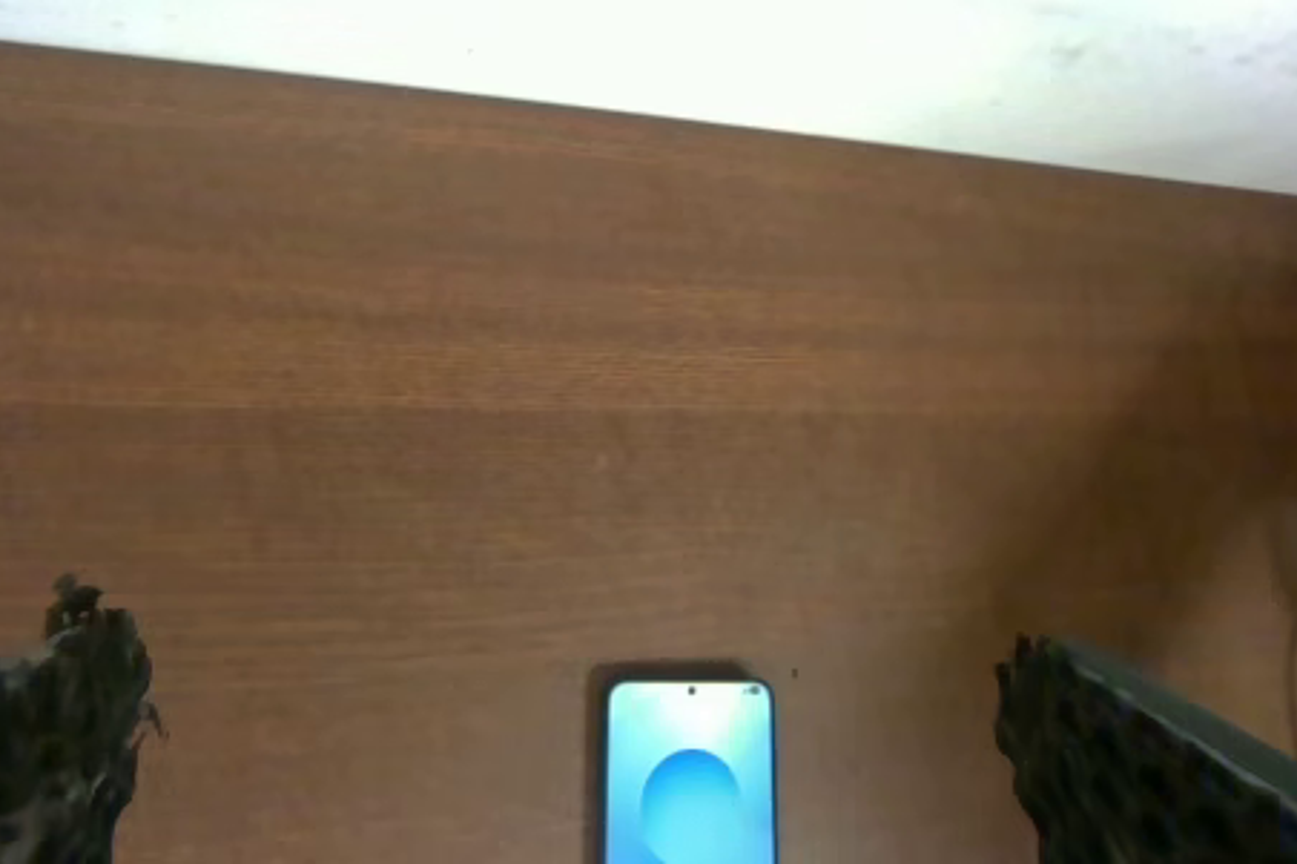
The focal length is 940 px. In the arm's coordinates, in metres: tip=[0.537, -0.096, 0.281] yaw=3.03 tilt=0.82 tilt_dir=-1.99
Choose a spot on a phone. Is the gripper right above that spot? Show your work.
Phone: pixel (690, 730)
Where the gripper would land: (359, 655)
Gap right in the image ≈ 0.135 m
Gap up in the image ≈ -0.029 m
Image right, in the arm's axes = (cos(yaw), sin(yaw)) = (cos(3.03), sin(3.03)) = (-0.994, 0.111)
Image up, in the arm's axes = (-sin(yaw), cos(yaw)) = (-0.111, -0.994)
Move = gap right · image right + gap up · image up = 0.135 · (-0.994, 0.111) + (-0.029) · (-0.111, -0.994) = (-0.131, 0.044) m
Target = tip + move = (0.537, -0.096) + (-0.131, 0.044) = (0.406, -0.052) m
Distance to move = √((-0.131)² + 0.044²) = 0.138 m
Lined up (within 0.02 m)? 0.138 ≥ 0.02, so no
